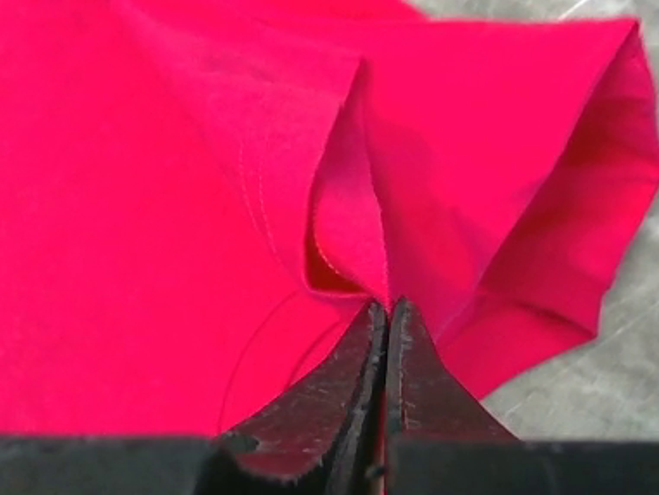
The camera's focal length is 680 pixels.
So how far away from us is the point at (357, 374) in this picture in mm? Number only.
103
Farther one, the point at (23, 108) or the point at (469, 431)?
point at (23, 108)
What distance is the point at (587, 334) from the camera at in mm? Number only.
264
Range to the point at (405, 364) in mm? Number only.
106
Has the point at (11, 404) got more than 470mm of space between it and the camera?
no
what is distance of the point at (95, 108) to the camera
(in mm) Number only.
296
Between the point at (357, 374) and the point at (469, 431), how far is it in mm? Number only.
27
